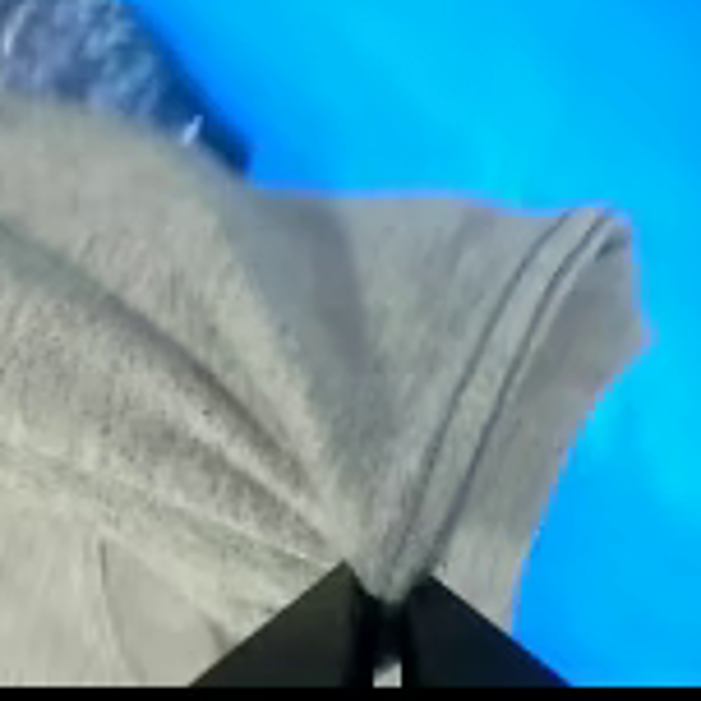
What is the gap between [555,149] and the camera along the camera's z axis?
30.4cm

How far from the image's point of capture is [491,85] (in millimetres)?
306

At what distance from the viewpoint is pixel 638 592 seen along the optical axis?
30.7 cm

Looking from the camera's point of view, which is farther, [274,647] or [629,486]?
[629,486]

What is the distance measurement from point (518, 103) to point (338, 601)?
19.9 centimetres

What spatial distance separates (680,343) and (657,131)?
0.06 meters

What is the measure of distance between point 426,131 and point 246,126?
53 mm

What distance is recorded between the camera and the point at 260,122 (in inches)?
12.36

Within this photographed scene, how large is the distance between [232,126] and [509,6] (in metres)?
0.09

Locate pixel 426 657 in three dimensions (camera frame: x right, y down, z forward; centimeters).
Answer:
(0.9, 3.7, 12.9)

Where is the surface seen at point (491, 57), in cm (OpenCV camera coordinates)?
(4.0, -8.4, 30.5)

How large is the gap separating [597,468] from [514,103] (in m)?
0.11

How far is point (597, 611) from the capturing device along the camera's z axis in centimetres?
31.0

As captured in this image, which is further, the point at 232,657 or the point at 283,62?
the point at 283,62

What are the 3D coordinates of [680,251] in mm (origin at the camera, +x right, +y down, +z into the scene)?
(93, -28, 305)

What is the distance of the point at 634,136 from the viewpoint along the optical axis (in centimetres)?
30.4

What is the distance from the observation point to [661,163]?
304 millimetres

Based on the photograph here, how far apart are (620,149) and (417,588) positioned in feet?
0.62

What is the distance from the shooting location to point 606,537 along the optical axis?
309 millimetres

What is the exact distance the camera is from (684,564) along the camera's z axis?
30.7 cm

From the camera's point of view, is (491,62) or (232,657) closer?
(232,657)
